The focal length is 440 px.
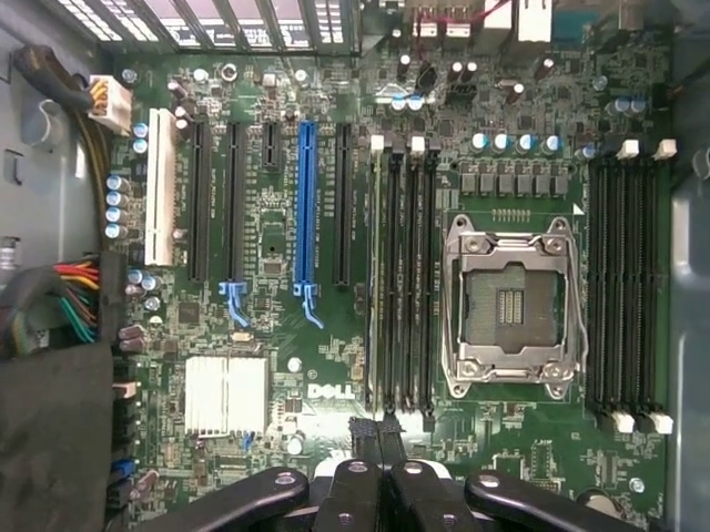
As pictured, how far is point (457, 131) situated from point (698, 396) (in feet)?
0.633

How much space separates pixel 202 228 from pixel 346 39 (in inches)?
5.16

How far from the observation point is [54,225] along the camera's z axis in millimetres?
219

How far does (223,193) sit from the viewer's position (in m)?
0.251

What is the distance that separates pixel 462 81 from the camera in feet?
0.815

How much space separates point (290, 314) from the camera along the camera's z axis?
250mm

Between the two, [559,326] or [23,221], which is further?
[559,326]

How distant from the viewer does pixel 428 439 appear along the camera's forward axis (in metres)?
0.248

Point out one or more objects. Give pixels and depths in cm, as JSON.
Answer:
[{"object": "socket", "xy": [387, 283], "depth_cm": 24.7}]

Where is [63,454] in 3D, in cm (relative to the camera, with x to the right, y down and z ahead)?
(-12.8, 8.1, 19.0)

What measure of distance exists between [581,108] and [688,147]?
0.196 feet

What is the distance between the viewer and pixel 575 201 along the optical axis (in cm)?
24.8

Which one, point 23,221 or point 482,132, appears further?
point 482,132

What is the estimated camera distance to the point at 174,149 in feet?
0.817

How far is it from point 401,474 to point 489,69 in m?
0.231

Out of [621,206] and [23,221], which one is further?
[621,206]

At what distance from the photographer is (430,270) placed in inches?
9.75

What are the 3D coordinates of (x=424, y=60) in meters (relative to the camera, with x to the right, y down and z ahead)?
(0.037, -0.111, 0.228)
